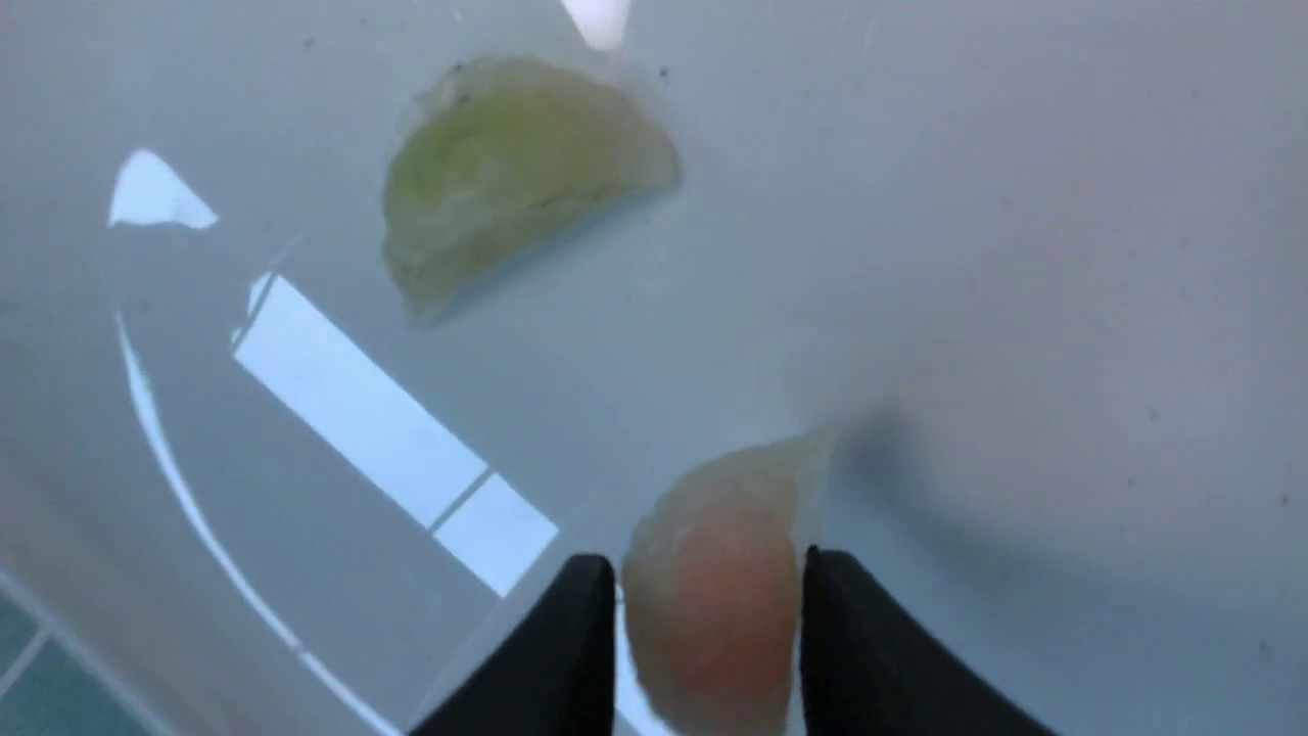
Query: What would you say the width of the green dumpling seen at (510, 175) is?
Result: 3.1 centimetres.
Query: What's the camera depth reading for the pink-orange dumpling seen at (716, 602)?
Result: 11.5 centimetres.
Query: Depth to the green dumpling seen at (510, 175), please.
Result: 14.3 centimetres.
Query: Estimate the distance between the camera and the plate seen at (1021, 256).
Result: 13.2 centimetres.
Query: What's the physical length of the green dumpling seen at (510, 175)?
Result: 4.5 centimetres.
